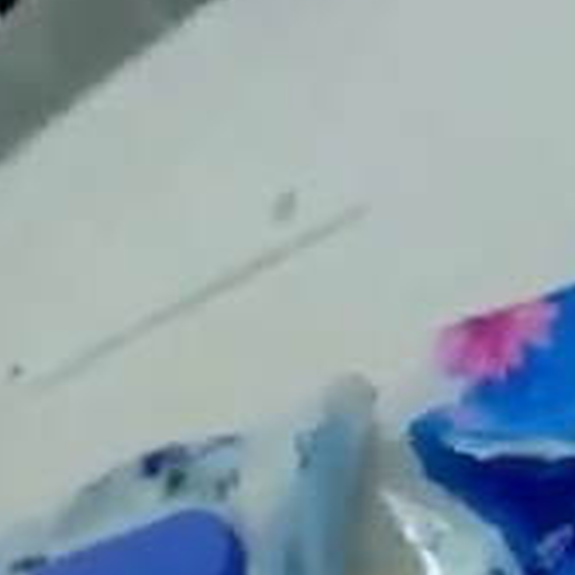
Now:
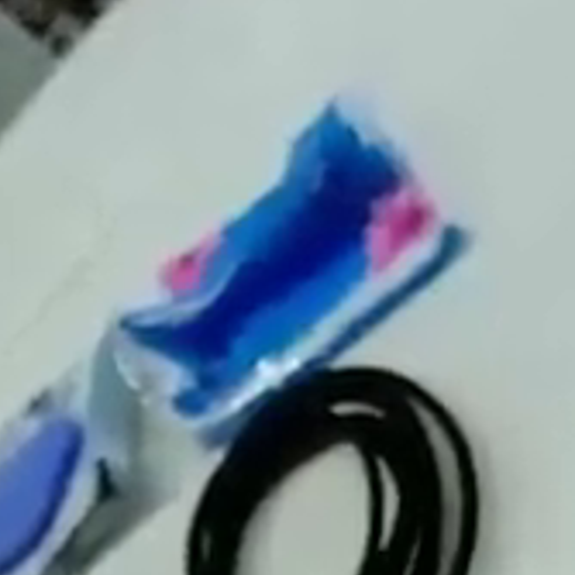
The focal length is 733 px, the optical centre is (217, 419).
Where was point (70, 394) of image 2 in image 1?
[229, 481]
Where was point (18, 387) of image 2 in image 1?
[130, 425]
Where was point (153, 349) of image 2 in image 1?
[456, 490]
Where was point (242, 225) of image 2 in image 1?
out of view
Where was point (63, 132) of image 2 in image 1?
[212, 79]
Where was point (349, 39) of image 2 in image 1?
out of view
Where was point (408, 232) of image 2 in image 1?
out of view
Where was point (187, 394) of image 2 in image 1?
out of view
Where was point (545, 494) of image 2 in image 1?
out of view
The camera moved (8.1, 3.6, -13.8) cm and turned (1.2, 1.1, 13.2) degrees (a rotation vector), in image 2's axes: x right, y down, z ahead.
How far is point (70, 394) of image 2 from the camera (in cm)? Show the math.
Match in image 1: (229, 481)
Lens distortion: small
Without the rotation = (229, 481) rotated by (-1.2, -1.1, -13.2) degrees = (231, 494)
Disparity in x = 231 - 70 = 161 px
Pixels from centre = 231 - 217 = 14 px
Depth = (focal length * move right - pixels from centre * move ahead) / disparity = (733 * 8.1 - 14 * (-13.8)) / 161 = (5937.3 - (-193.2)) / 161 = 6130.5 / 161 = 38.1 cm
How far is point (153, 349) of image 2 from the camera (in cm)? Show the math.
Match in image 1: (456, 490)
Lens distortion: too large to triangulate
Depth ≈ 29.6 cm
